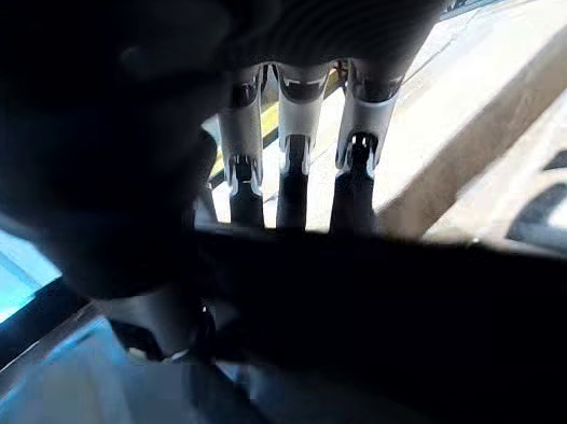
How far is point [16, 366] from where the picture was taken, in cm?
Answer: 16.7 centimeters
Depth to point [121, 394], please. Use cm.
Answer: 12.9 centimeters
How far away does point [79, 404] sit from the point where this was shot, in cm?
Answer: 14.2 centimeters
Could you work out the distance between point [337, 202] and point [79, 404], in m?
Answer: 0.146 meters
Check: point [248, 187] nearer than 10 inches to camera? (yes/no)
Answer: yes
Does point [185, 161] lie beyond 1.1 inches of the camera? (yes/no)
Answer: yes
